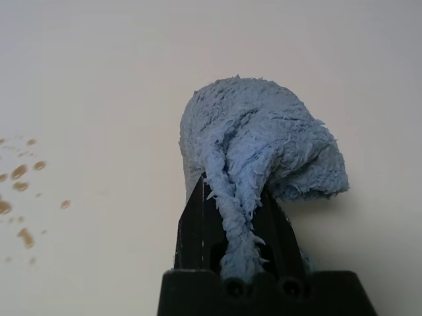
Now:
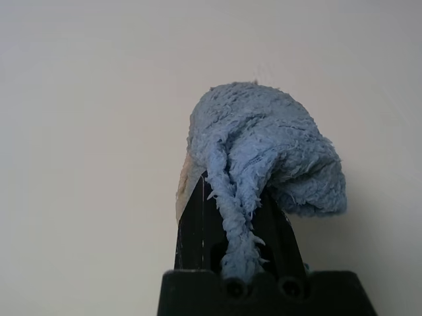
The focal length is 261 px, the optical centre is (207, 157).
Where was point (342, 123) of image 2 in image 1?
[409, 109]
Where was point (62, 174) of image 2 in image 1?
[16, 196]
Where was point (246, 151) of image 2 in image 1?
moved
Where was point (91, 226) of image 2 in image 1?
[57, 275]
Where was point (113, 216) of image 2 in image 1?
[93, 258]
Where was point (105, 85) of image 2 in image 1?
[80, 80]
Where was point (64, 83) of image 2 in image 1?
[26, 79]
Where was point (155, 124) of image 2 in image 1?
[152, 123]
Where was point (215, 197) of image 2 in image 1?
on the gripper
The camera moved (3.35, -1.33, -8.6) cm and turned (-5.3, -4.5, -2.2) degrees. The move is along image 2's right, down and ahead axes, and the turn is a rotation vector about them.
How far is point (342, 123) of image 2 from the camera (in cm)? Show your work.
In image 1: (409, 109)
Lens distortion: small
Without the rotation = (409, 109) rotated by (5.3, 4.5, 2.2) degrees = (451, 88)
Disparity in x = 451 - 342 = 109 px
Pixels from centre = 451 - 207 = 244 px
Depth = (focal length · move right - pixels from centre · move ahead) / disparity = (261 · 3.35 - 244 · (-8.6)) / 109 = (874.35 - (-2098.4)) / 109 = 2972.75 / 109 = 27.3 cm
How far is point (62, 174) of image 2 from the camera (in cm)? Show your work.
In image 1: (16, 196)
Lens distortion: small
Without the rotation = (16, 196) rotated by (5.3, 4.5, 2.2) degrees = (46, 164)
Disparity in x = 46 - 62 = -16 px
Pixels from centre = 46 - 207 = -161 px
Depth = (focal length · move right - pixels from centre · move ahead) / disparity = (261 · 3.35 - (-161) · (-8.6)) / (-16) = (874.35 - 1384.6) / (-16) = -510.25 / (-16) = 31.9 cm
